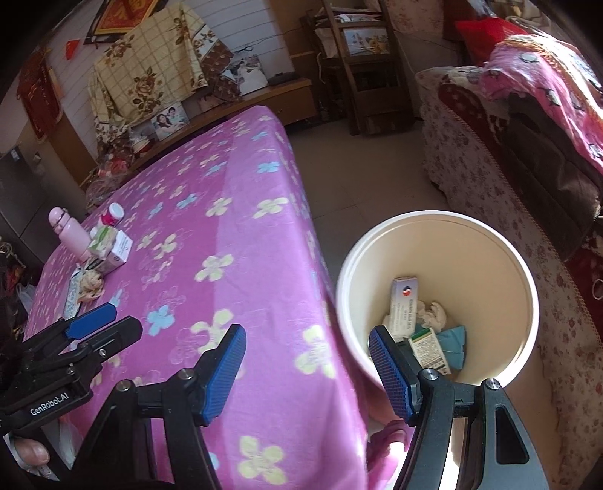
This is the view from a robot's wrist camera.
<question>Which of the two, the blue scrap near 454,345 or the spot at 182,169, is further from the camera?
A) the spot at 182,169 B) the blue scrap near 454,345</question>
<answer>A</answer>
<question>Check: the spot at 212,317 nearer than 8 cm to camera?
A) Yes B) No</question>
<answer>B</answer>
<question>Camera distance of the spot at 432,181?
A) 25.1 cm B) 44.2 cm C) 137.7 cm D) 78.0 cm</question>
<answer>D</answer>
